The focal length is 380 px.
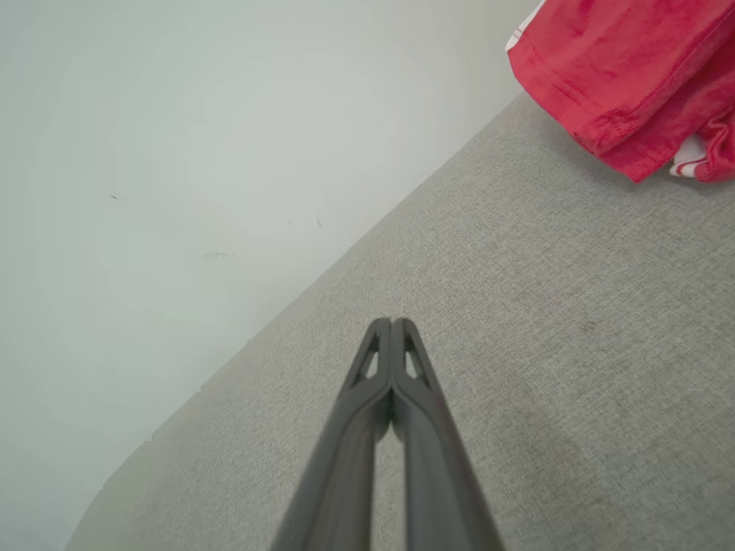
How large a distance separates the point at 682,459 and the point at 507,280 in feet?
0.361

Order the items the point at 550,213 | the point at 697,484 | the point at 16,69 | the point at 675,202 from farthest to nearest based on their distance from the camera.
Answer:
1. the point at 16,69
2. the point at 550,213
3. the point at 675,202
4. the point at 697,484

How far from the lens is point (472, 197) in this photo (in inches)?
11.08

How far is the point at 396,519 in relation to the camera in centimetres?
16.6

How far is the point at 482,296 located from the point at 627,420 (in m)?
0.095

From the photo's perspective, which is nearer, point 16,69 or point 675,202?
point 675,202

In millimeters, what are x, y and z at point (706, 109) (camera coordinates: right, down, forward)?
(142, -70, 144)

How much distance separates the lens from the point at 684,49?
139mm

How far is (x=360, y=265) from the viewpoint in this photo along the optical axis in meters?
0.351

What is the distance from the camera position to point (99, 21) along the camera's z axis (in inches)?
15.36

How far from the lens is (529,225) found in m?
0.217

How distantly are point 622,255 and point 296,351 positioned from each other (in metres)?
0.249

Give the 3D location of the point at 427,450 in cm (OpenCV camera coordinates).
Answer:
(1.0, 3.0, 6.5)

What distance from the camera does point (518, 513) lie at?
134 mm

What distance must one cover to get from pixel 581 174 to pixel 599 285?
8.3 centimetres

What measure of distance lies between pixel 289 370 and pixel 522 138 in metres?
0.261

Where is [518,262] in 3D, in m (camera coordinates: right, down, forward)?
(0.083, -0.007, 0.204)

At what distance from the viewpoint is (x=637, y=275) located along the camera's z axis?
15.3cm

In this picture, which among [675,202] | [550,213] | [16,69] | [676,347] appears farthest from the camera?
[16,69]

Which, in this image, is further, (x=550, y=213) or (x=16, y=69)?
(x=16, y=69)

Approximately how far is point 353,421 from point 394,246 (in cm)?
26.3

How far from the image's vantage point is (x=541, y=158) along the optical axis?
0.818ft

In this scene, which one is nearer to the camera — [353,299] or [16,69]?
[353,299]
